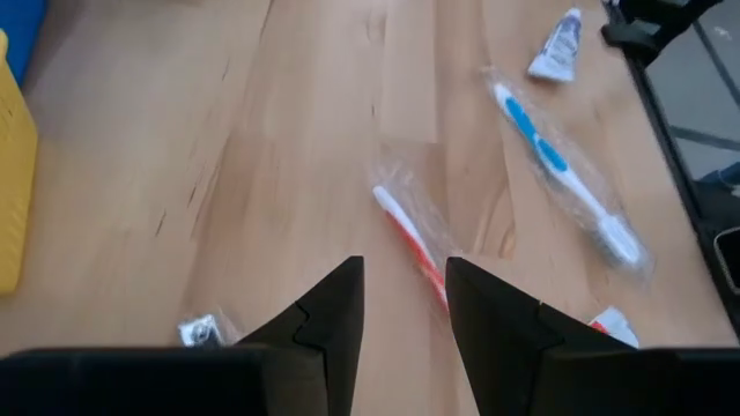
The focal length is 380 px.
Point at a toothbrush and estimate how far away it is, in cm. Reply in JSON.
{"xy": [615, 235], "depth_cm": 23.5}
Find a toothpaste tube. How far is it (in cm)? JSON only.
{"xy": [553, 64], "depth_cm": 31.4}
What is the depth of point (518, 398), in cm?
6.5
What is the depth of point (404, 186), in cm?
23.7
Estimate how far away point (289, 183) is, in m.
0.22
